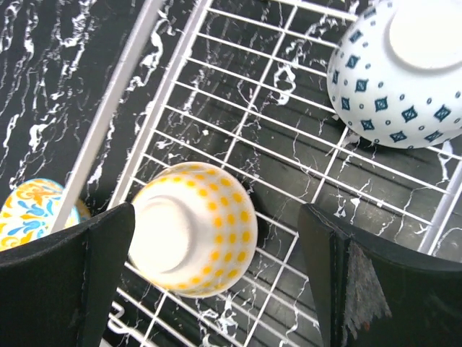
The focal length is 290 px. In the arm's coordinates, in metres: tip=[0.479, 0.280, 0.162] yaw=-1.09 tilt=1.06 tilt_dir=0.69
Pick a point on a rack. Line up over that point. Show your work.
Rack: at (178, 131)
Going straight down, the gripper lands at: (270, 212)
Gap right in the picture ≈ -0.103 m
Gap up in the picture ≈ 0.092 m
Picture right, in the arm's axes = (cos(yaw), sin(yaw)) = (cos(-1.09), sin(-1.09)) = (0.462, -0.887)
Picture up, in the arm's axes = (-sin(yaw), cos(yaw)) = (0.887, 0.462)
Move = gap right * picture right + gap up * picture up = -0.103 * (0.462, -0.887) + 0.092 * (0.887, 0.462) = (0.034, 0.134) m
Goal = tip + move = (0.479, 0.280) + (0.034, 0.134) = (0.513, 0.414) m
Length of the move = sqrt(0.034^2 + 0.134^2) = 0.138 m
Lined up already (within 0.02 m)? 0.138 >= 0.02, so no
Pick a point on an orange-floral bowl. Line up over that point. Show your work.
Orange-floral bowl: at (27, 213)
Going straight down, the gripper lands at: (270, 212)
Gap right in the picture ≈ -0.290 m
Gap up in the picture ≈ -0.001 m
Picture right, in the arm's axes = (cos(yaw), sin(yaw)) = (cos(-1.09), sin(-1.09)) = (0.462, -0.887)
Picture up, in the arm's axes = (-sin(yaw), cos(yaw)) = (0.887, 0.462)
Move = gap right * picture right + gap up * picture up = -0.290 * (0.462, -0.887) + (-0.001) * (0.887, 0.462) = (-0.135, 0.257) m
Goal = tip + move = (0.479, 0.280) + (-0.135, 0.257) = (0.344, 0.537) m
Length of the move = sqrt((-0.135)^2 + 0.257^2) = 0.290 m
Lined up already (within 0.02 m)? 0.290 >= 0.02, so no
